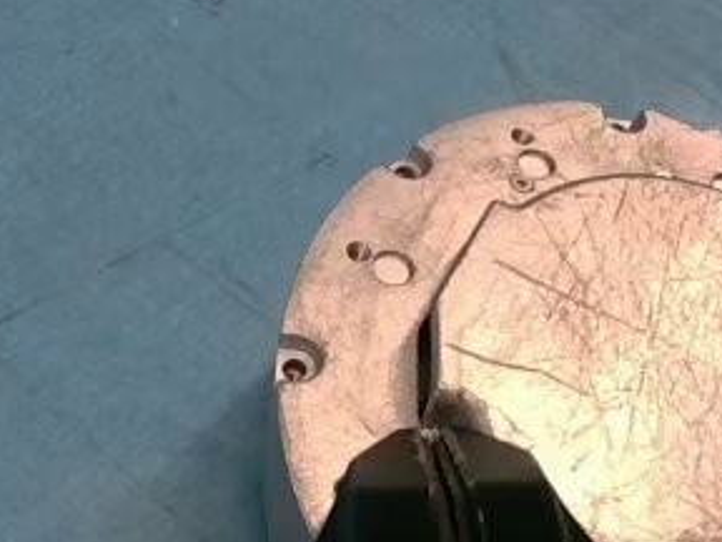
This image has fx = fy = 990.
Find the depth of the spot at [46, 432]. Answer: 14.4 cm
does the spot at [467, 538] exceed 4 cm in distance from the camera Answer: Yes
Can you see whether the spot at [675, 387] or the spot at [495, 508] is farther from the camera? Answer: The spot at [675, 387]
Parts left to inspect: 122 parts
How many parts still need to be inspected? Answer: 122 parts
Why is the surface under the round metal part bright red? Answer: The surface under the round metal part is actually blue, not red.
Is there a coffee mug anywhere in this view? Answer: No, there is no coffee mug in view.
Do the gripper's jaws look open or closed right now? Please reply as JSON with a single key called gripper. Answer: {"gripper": "closed"}
